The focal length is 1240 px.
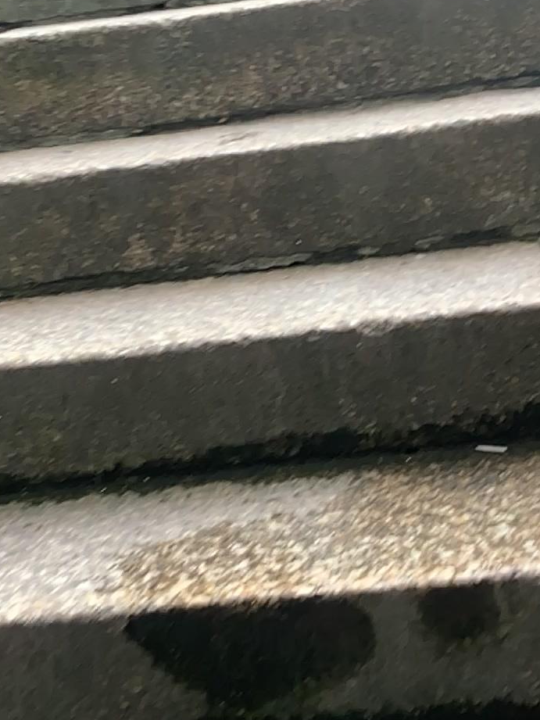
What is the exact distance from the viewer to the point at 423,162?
66.8 inches

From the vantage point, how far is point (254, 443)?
4.98 ft

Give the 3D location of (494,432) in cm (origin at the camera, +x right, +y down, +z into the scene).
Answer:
(27, 9, 147)

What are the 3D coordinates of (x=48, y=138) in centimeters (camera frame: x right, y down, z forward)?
(-35, -35, 200)

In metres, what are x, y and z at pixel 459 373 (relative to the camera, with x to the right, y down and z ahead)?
(0.22, 0.02, 1.46)

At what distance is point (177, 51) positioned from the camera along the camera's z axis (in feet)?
6.48

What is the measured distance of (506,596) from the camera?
117 cm

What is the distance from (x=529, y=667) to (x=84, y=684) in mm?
452

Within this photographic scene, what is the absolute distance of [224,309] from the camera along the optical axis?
1.58 meters

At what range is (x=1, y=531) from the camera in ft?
4.68

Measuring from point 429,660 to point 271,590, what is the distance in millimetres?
172

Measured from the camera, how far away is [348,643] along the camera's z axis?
1.21 m

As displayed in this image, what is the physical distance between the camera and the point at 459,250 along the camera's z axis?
1659 mm

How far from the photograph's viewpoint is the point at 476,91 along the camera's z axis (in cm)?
190
